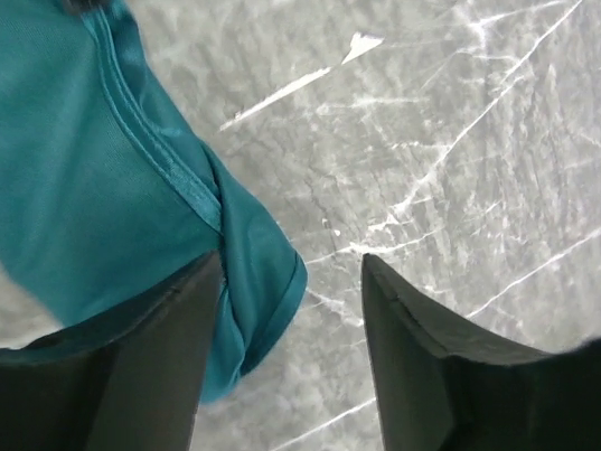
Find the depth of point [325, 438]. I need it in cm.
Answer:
It's about 26.8 centimeters away.
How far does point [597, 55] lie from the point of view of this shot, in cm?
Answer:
33.5 centimeters.
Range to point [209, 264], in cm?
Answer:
Depth: 13.8 centimeters.
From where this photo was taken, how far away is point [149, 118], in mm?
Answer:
Maybe 158 millimeters.
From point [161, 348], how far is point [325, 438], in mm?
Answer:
Close to 206 millimeters.
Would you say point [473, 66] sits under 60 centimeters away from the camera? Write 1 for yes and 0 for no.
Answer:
1
